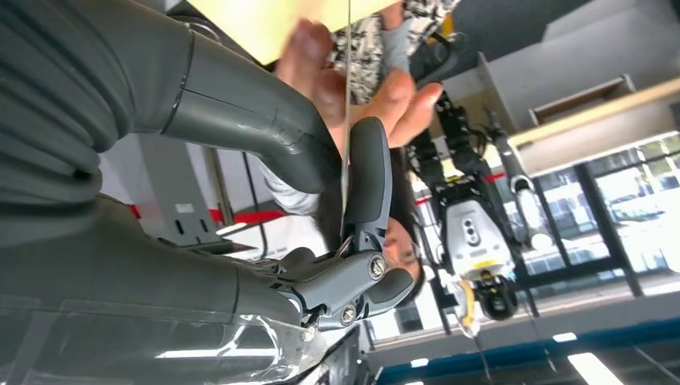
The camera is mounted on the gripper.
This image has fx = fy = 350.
Depth reading at pixel (370, 42)? [metres] No need to be exact. Reply in plain English. Answer: Along the camera's viewing axis, pixel (370, 42) is 0.9 m out.
Report the point-to-point distance between pixel (435, 188) and pixel (598, 97). [metres] No need to be exact. Reply in plain English. Answer: The Euclidean distance from pixel (435, 188) to pixel (598, 97) measures 1.5 m.
Looking at this photo, what's the depth of pixel (397, 47)? [metres] No need to be exact. Reply in plain English. Answer: Measured from the camera, pixel (397, 47) is 0.9 m away.
How far is pixel (397, 47) located from pixel (370, 42)? [metres] No need to be exact. Reply in plain English. Answer: Measured in 3D, the distance from pixel (397, 47) to pixel (370, 42) is 0.1 m.
In this picture, how far from the camera is pixel (466, 266)? [metres] No need to be exact. Reply in plain English. Answer: As far as I can tell, pixel (466, 266) is 1.8 m from the camera.
Report the depth value at pixel (598, 97). [metres] No need to be exact. Reply in plain English. Answer: Relative to the camera, pixel (598, 97) sits at a depth of 2.4 m.
Say the depth of pixel (435, 188). [metres] No need to be exact. Reply in plain English. Answer: From where the picture was taken, pixel (435, 188) is about 2.0 m away.
Tell me how far into the scene pixel (550, 156) sits, measured from the camera. [metres] No need to be exact. Reply in plain English. Answer: The distance from the camera to pixel (550, 156) is 2.7 m.
